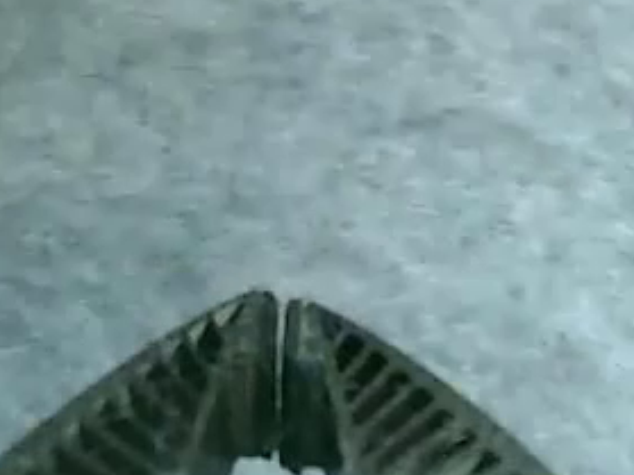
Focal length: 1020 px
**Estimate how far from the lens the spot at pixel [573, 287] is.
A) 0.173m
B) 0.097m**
A

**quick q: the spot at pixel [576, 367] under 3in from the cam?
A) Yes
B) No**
B

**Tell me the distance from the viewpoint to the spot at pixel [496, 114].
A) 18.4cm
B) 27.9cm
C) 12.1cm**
A

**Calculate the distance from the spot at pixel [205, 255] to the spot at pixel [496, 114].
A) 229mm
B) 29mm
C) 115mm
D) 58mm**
D

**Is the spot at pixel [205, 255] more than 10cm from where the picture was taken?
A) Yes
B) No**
A

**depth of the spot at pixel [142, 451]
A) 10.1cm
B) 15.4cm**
A

